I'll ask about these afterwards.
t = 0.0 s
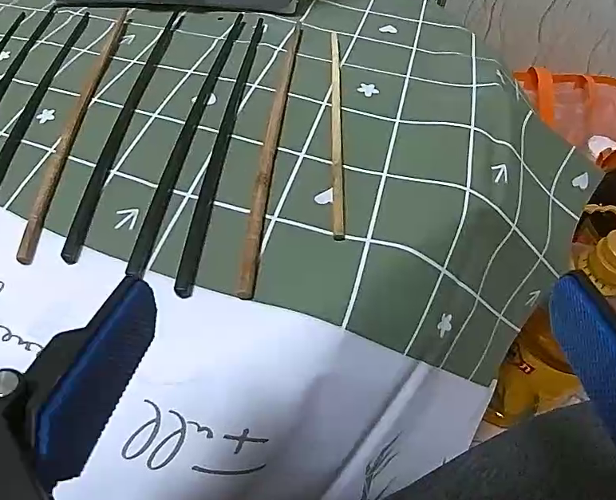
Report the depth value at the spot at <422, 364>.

10.3 inches

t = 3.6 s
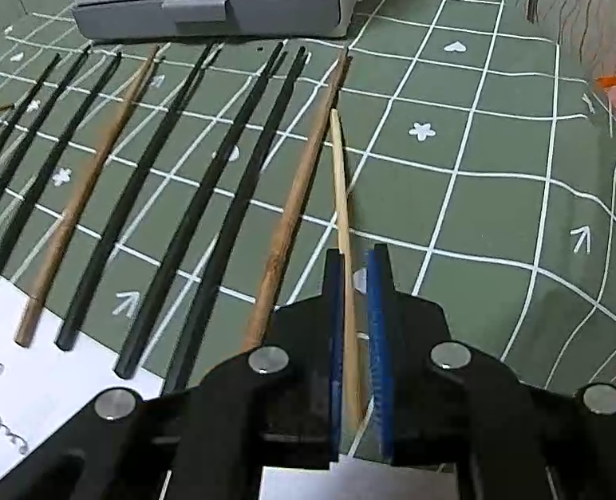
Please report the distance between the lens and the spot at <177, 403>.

3.3 inches

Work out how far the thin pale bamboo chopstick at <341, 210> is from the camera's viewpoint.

9.1 inches

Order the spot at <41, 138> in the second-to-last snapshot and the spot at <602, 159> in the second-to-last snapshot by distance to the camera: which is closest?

the spot at <41, 138> in the second-to-last snapshot

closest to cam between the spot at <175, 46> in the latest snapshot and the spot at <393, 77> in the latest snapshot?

the spot at <393, 77> in the latest snapshot

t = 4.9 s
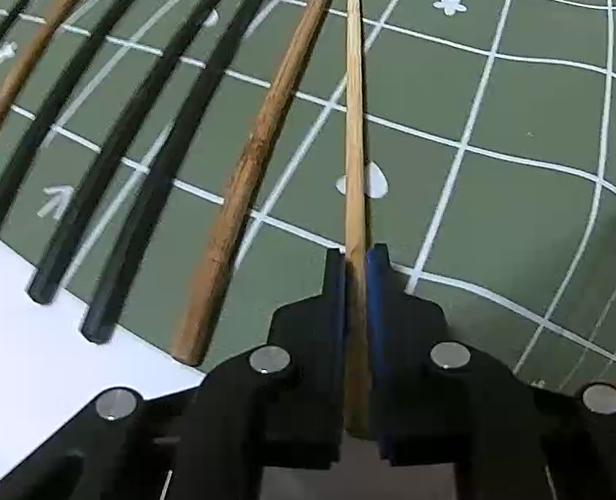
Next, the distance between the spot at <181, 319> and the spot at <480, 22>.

6.4 inches

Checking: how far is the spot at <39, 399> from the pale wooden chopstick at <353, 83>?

5.8 inches

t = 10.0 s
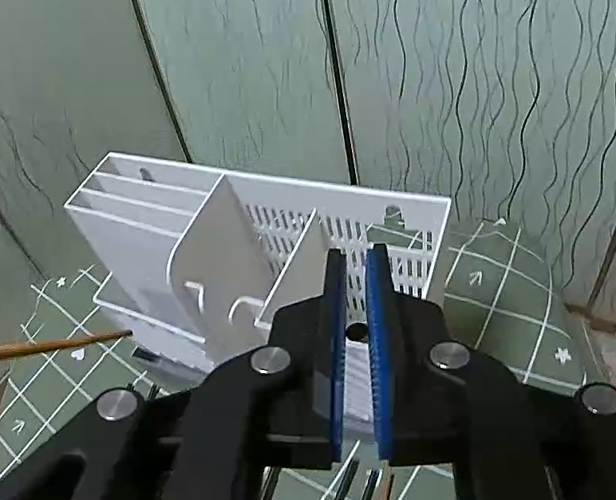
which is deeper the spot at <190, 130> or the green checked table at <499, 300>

the spot at <190, 130>

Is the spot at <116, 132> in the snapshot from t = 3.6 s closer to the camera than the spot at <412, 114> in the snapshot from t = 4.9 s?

no

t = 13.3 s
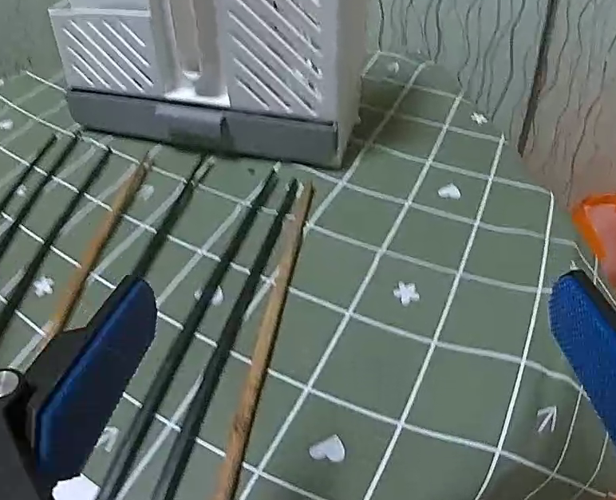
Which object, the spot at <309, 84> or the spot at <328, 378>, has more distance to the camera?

the spot at <309, 84>

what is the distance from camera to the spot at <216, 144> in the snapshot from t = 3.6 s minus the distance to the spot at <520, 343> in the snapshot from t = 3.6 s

3.2 inches

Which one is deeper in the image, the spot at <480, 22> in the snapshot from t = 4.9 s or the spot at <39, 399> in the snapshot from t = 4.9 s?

the spot at <480, 22> in the snapshot from t = 4.9 s

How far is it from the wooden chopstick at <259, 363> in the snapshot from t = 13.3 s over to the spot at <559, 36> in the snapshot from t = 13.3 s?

23.3 inches

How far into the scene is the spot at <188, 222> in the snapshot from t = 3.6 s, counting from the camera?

9.4 inches

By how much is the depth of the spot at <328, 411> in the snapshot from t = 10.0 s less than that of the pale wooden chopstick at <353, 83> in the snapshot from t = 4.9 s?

3.4 inches

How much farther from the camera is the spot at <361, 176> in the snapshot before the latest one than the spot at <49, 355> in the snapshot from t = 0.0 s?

29.5 inches

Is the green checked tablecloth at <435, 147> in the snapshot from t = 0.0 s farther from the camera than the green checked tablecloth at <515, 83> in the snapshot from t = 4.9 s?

yes

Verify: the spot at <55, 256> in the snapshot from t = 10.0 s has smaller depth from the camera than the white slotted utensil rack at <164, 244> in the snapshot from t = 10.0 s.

no

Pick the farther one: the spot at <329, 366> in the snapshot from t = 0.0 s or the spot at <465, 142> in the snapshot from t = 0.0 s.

the spot at <465, 142> in the snapshot from t = 0.0 s

